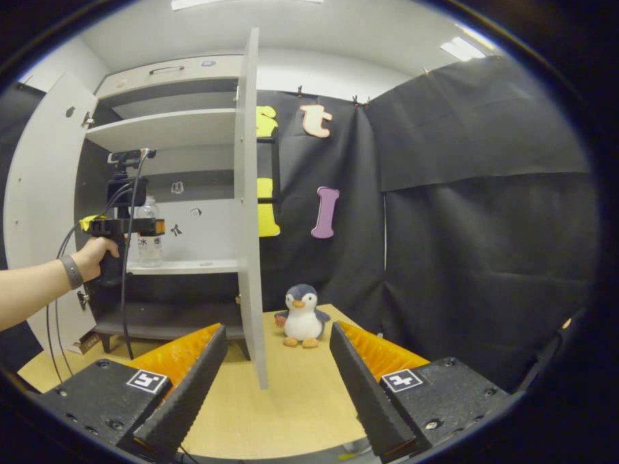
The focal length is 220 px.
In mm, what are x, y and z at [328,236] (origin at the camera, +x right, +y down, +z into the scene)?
(100, 24, 1136)

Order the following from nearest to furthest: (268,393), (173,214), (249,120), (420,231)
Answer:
(249,120) → (268,393) → (173,214) → (420,231)

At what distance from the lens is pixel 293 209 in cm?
105.0

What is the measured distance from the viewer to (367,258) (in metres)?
1.219

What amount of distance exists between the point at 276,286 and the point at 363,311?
0.593 m

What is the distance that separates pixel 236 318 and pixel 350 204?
0.863 m

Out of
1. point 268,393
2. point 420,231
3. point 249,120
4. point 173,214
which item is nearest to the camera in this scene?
point 249,120

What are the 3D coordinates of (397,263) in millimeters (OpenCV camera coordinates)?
(511, 200, 1175)

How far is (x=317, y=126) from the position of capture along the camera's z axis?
3.601 ft

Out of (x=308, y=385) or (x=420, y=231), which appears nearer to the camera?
(x=308, y=385)

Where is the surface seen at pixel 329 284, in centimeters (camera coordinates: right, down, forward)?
(11.5, 32.5, 117.0)

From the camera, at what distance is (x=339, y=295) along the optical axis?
1.198 meters

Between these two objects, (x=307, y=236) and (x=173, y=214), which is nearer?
(x=173, y=214)

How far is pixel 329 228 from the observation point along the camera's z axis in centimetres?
113.2

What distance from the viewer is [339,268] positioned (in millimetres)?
1176

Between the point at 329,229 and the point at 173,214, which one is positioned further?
the point at 329,229

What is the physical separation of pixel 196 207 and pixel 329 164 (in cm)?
73.4

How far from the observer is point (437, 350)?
2.771 feet

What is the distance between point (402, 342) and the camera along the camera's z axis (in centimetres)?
108.1

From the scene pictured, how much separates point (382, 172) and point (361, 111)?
491mm

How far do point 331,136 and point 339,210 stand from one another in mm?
478

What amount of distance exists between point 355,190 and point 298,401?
1.108 metres

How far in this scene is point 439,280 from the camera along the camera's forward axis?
3.003ft
